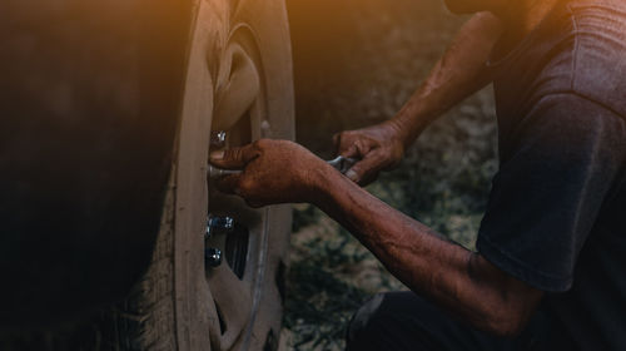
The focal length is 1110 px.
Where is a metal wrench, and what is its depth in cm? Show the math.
Location: (334, 163)
Edge pixels: (208, 173), (357, 161)
Apparent size = sqrt((357 - 208)^2 + (173 - 161)^2) = 149 px
Physical size: about 20.0 cm
Depth = focal length * physical size / apparent size = 1110 * 20.0 / 149 = 149.0 cm
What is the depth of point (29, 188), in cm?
100.4
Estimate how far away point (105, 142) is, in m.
1.019
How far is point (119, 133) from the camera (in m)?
1.025
